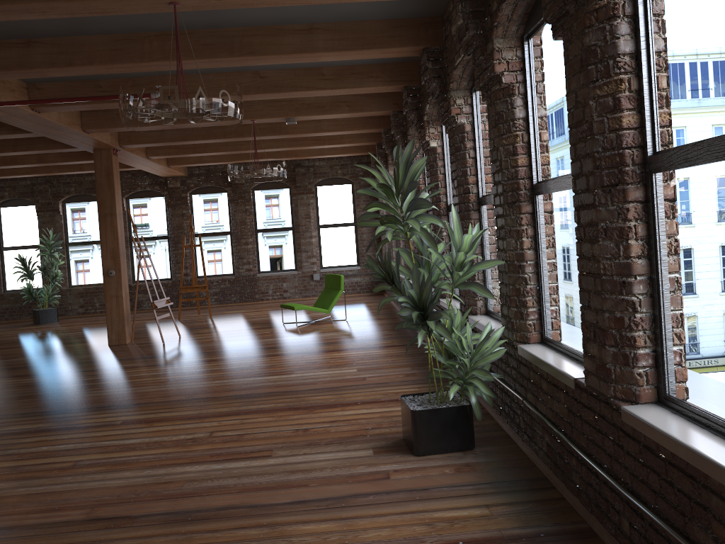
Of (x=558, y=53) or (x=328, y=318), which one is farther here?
(x=328, y=318)

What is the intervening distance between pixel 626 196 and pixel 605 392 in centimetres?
88

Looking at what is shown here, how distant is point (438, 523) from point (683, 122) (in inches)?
86.8

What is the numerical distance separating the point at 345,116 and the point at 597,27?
20.4ft

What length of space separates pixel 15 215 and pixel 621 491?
15222 millimetres

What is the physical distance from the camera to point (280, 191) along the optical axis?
1496cm

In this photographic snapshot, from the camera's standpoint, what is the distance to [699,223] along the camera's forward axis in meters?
2.30

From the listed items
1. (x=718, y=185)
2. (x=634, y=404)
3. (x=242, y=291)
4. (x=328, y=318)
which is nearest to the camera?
(x=718, y=185)

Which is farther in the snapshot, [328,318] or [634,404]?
[328,318]

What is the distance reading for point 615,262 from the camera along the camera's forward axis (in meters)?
2.71

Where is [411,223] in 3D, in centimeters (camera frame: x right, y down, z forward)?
(31, -12, 397)

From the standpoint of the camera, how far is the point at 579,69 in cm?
284

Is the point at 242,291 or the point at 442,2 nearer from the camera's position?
the point at 442,2

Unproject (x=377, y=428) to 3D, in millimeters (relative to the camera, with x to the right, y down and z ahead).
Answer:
(116, 1414, 4790)

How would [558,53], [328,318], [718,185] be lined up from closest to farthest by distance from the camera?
[718,185], [558,53], [328,318]

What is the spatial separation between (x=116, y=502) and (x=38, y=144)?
302 inches

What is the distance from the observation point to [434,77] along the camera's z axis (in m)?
5.67

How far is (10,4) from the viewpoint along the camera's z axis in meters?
4.04

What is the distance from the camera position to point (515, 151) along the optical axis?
4.11 m

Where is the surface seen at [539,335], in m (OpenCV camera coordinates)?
(1.16, 0.61, 4.12)

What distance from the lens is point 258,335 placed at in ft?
32.3

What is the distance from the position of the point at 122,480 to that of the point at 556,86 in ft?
12.1

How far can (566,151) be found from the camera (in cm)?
357
